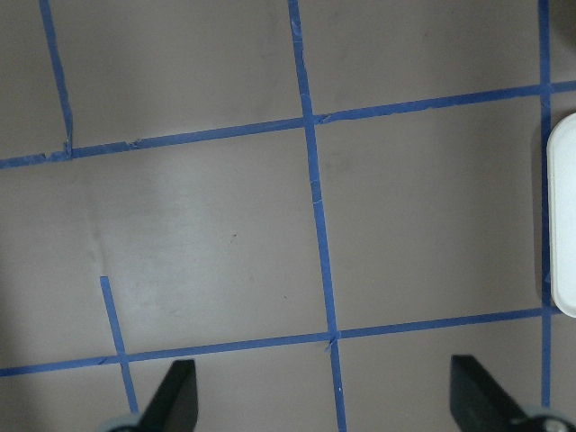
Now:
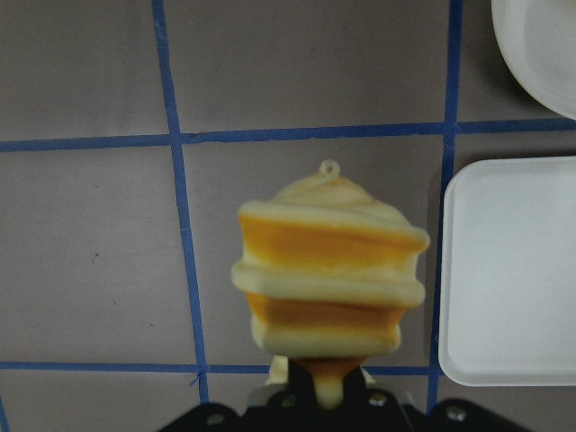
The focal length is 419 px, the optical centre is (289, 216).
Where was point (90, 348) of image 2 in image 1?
[226, 328]
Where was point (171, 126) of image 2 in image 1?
[305, 110]
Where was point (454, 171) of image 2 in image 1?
[552, 126]
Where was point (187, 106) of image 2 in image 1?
[319, 91]
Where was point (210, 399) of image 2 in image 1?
[340, 365]
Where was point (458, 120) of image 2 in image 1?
[551, 81]
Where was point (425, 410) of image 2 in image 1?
[541, 352]
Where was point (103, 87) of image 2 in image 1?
[244, 81]
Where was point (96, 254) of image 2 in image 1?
[234, 234]
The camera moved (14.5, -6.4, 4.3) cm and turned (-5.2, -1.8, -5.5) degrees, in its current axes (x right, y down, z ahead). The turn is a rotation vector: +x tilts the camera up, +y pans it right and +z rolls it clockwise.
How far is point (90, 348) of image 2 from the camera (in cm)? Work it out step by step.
Match in image 1: (226, 328)
Lens distortion: small
With the camera's turn undone = (226, 328) rotated by (5.2, 1.8, 5.5) degrees = (232, 282)
Parallax in x = 232 − 90 = 142 px
Pixels from centre = 232 − 289 = -57 px
Depth = (focal length × move right − pixels from centre × move ahead) ÷ parallax = (419 × 14.5 − (-57) × 4.3) ÷ 142 = (6075.5 − (-245.1)) ÷ 142 = 6320.6 ÷ 142 = 44.5 cm
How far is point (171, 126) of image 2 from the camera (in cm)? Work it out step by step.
Match in image 1: (305, 110)
Lens distortion: small
With the camera's turn undone = (305, 110) rotated by (5.2, 1.8, 5.5) degrees = (331, 71)
Parallax in x = 331 − 171 = 160 px
Pixels from centre = 331 − 289 = 42 px
Depth = (focal length × move right − pixels from centre × move ahead) ÷ parallax = (419 × 14.5 − 42 × 4.3) ÷ 160 = (6075.5 − 180.6) ÷ 160 = 5894.9 ÷ 160 = 36.8 cm
